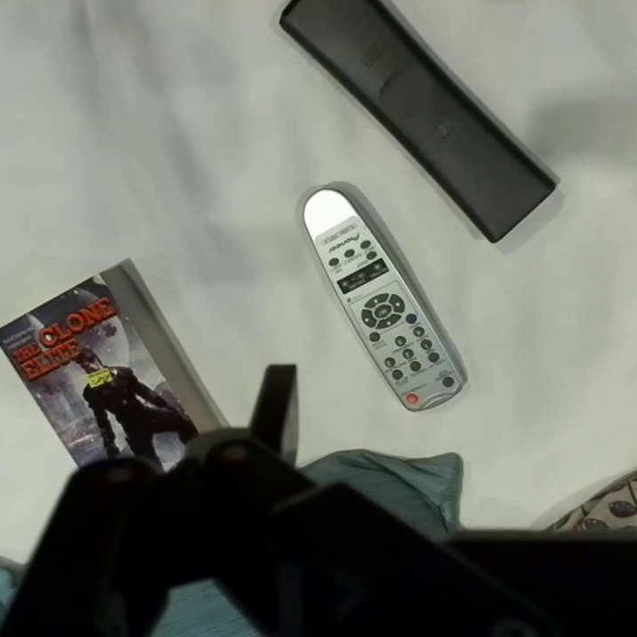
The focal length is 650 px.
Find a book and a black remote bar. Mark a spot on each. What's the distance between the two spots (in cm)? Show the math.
Book: pixel (91, 348), depth ≈ 45.9 cm
Black remote bar: pixel (351, 34), depth ≈ 38.7 cm
Offset in the image plane ≈ 26.4 cm
Depth offset = 45.9 - 38.7 = 7.2 cm
Straight-line distance = sqrt(offset in the image plane^2 + depth offset^2) = sqrt(26.4^2 + 7.2^2) = 27.4 cm
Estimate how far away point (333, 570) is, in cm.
8.4
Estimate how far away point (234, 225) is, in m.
0.447
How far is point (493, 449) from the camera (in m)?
0.464
